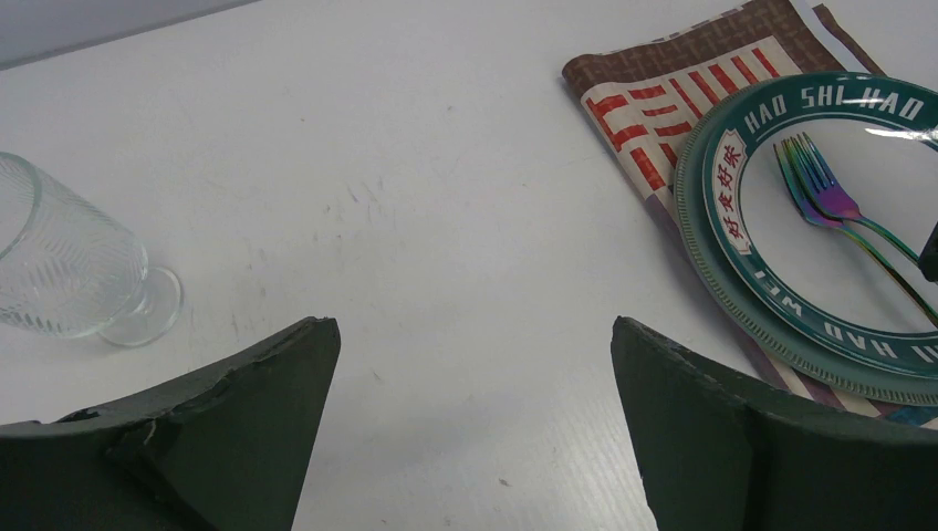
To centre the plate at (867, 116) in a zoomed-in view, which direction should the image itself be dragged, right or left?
Left
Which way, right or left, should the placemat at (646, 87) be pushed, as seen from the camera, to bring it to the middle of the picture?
Left
